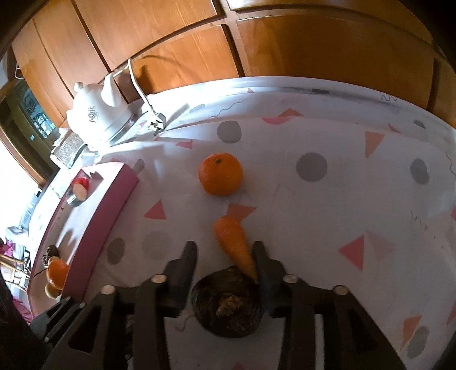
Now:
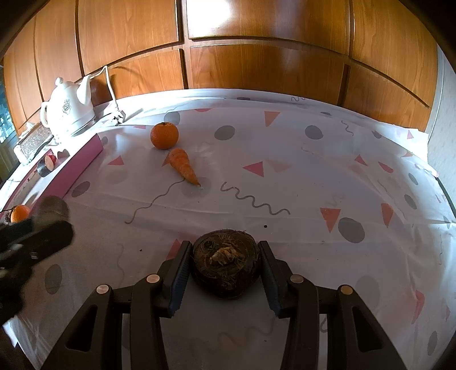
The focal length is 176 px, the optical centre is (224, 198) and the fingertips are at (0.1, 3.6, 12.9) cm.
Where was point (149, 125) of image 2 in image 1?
[197, 141]
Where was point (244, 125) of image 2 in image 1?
[338, 155]
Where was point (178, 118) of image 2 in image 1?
[238, 132]
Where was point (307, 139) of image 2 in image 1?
[413, 184]
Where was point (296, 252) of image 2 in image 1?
out of view
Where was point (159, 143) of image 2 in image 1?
[214, 190]
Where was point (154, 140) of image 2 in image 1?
[205, 183]
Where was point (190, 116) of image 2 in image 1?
[256, 130]
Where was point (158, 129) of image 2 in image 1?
[211, 169]
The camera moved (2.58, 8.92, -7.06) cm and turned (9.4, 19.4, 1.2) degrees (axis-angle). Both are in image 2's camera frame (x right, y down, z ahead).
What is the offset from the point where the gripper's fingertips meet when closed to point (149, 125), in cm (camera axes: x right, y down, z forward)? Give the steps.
Match in image 1: (197, 141)
Lens distortion: too large to triangulate
Depth by eye ≈ 26.1 cm
Right of the camera ≈ -12.7 cm
Down from the camera ≈ -12.4 cm
Offset = (right, down, depth) − fingertips = (-12.7, -12.4, 26.1) − (0.1, 3.6, 12.9) = (-12.8, -16.0, 13.2) cm
Between the fingers? no
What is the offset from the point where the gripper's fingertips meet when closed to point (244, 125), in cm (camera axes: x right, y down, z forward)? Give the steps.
Match in image 1: (338, 155)
Lens distortion: noticeable, but triangulation still works here
With the camera's turn undone = (338, 155) rotated by (-9.4, -19.4, -1.2) degrees = (264, 187)
Disparity in y = 187 − 125 = 62 px
Pixels from centre = 187 − 198 = -11 px
Depth = (focal length × move down − pixels from centre × move ahead) / disparity = (176 × 8.92 − (-11) × (-7.06)) / 62 = (1569.92 − 77.66) / 62 = 1492.26 / 62 = 24.1 cm
Right of the camera ≈ 2.9 cm
Down from the camera ≈ -10.7 cm
Offset = (right, down, depth) − fingertips = (2.9, -10.7, 24.1) − (0.1, 3.6, 12.9) = (2.8, -14.3, 11.2) cm
Between the fingers? no
